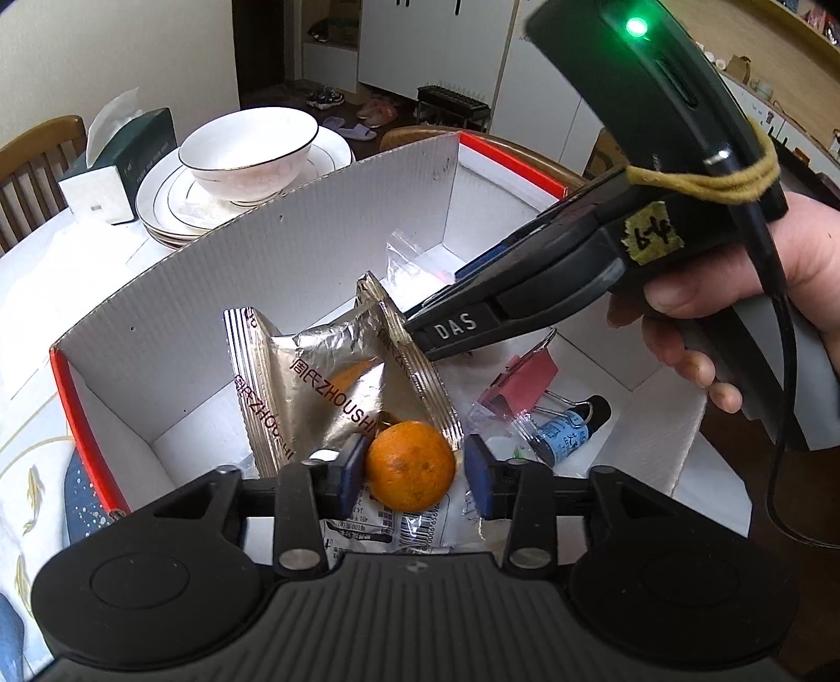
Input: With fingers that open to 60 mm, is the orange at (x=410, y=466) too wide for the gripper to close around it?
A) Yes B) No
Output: B) No
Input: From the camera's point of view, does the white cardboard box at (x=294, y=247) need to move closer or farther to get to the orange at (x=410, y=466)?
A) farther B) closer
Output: B) closer
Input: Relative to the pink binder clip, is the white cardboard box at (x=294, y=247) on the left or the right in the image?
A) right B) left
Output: B) left
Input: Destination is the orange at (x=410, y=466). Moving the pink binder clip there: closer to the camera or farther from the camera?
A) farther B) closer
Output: B) closer
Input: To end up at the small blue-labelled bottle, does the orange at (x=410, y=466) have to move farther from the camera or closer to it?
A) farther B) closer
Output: A) farther
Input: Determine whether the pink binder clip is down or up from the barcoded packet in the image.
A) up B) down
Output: A) up
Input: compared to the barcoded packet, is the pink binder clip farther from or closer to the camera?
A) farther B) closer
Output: A) farther
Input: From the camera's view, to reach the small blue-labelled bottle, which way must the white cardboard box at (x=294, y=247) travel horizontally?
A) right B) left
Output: A) right
